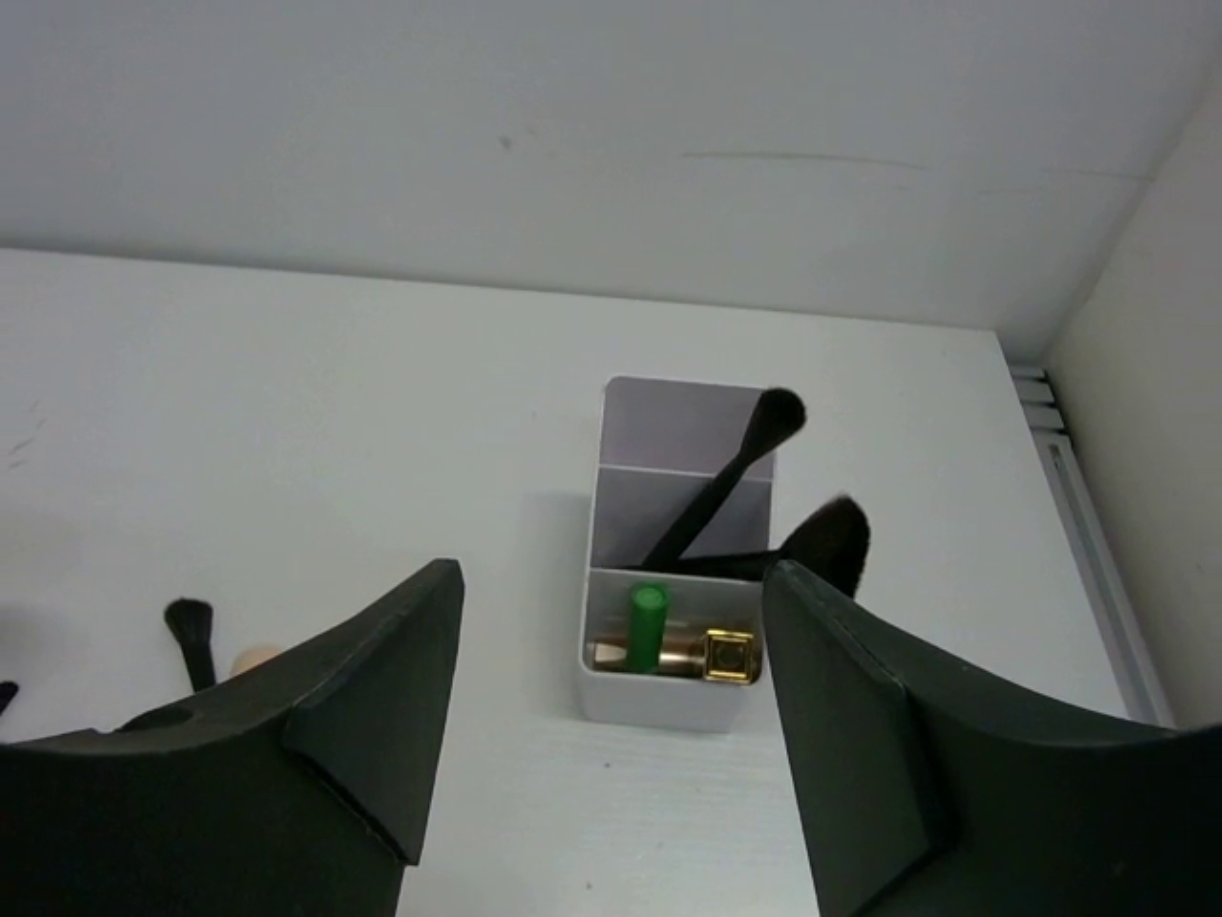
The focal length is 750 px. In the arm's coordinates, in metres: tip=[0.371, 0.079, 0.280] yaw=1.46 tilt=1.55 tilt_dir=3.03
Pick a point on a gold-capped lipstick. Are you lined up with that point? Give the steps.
Gold-capped lipstick: pixel (724, 656)
Going straight down, the gripper lands at: (601, 887)
Gap right in the picture: about 0.059 m
Gap up in the picture: about 0.087 m
Picture right, in the arm's axes = (cos(yaw), sin(yaw)) = (cos(1.46), sin(1.46)) = (0.111, 0.994)
Picture up, in the arm's axes = (-sin(yaw), cos(yaw)) = (-0.994, 0.111)
Move = gap right * picture right + gap up * picture up = 0.059 * (0.111, 0.994) + 0.087 * (-0.994, 0.111) = (-0.080, 0.068) m
New position = tip + move = (0.371, 0.079) + (-0.080, 0.068) = (0.291, 0.147) m
Distance to move = sqrt((-0.080)^2 + 0.068^2) = 0.105 m
Lined up (within 0.02 m)? 0.105 >= 0.02, so no
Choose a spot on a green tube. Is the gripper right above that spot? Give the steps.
Green tube: pixel (650, 623)
Going straight down, the gripper lands at: (601, 887)
Gap right in the picture: about 0.023 m
Gap up in the picture: about 0.105 m
Picture right, in the arm's axes = (cos(yaw), sin(yaw)) = (cos(1.46), sin(1.46)) = (0.111, 0.994)
Picture up, in the arm's axes = (-sin(yaw), cos(yaw)) = (-0.994, 0.111)
Move = gap right * picture right + gap up * picture up = 0.023 * (0.111, 0.994) + 0.105 * (-0.994, 0.111) = (-0.102, 0.035) m
New position = tip + move = (0.371, 0.079) + (-0.102, 0.035) = (0.269, 0.114) m
Distance to move = sqrt((-0.102)^2 + 0.035^2) = 0.108 m
Lined up (within 0.02 m)? 0.108 >= 0.02, so no
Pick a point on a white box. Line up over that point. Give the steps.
White box: pixel (671, 702)
Going straight down, the gripper lands at: (601, 887)
Gap right in the picture: about 0.035 m
Gap up in the picture: about 0.078 m
Picture right, in the arm's axes = (cos(yaw), sin(yaw)) = (cos(1.46), sin(1.46)) = (0.111, 0.994)
Picture up, in the arm's axes = (-sin(yaw), cos(yaw)) = (-0.994, 0.111)
Move = gap right * picture right + gap up * picture up = 0.035 * (0.111, 0.994) + 0.078 * (-0.994, 0.111) = (-0.074, 0.043) m
New position = tip + move = (0.371, 0.079) + (-0.074, 0.043) = (0.297, 0.122) m
Distance to move = sqrt((-0.074)^2 + 0.043^2) = 0.086 m
Already lined up (within 0.02 m)? 0.086 >= 0.02, so no
